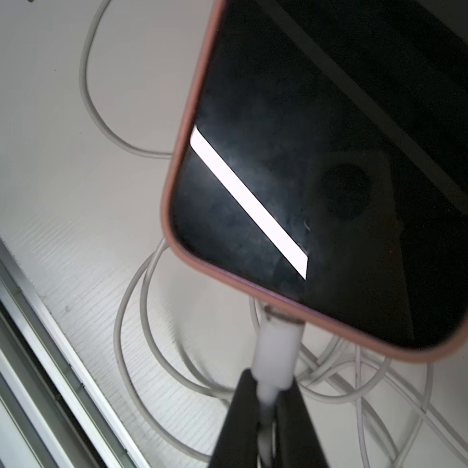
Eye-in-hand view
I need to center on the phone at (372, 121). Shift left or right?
Right.
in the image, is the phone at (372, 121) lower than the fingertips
No.
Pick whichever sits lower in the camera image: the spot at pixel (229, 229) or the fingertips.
The fingertips.
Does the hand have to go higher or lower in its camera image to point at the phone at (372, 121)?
Up.
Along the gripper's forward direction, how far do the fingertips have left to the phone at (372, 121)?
1.2 cm.
